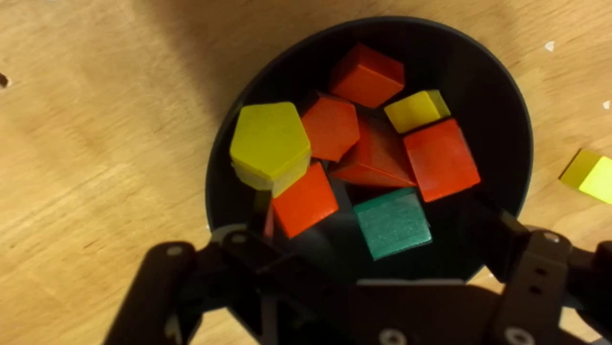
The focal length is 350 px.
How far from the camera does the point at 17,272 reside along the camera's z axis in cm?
24.1

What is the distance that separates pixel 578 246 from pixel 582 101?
5.20 inches

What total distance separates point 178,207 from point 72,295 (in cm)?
10.5

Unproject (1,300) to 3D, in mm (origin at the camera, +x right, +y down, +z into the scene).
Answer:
(-215, 88, 247)

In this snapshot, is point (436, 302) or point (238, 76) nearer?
point (436, 302)

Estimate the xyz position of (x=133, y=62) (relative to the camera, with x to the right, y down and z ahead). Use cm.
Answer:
(-10.0, -6.4, 20.1)

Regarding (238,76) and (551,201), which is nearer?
(238,76)

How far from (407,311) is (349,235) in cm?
16.7

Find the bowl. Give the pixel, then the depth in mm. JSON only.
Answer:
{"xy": [499, 136], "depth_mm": 194}

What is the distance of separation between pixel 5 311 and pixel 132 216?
120 millimetres

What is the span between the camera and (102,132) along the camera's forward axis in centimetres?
21.3

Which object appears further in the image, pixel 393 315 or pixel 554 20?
pixel 554 20

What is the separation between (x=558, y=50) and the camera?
234 mm

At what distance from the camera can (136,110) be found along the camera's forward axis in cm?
21.1

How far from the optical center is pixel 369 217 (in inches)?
8.77

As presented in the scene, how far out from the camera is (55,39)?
19.1 cm

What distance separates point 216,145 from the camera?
0.157 meters

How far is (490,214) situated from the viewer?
13.6cm
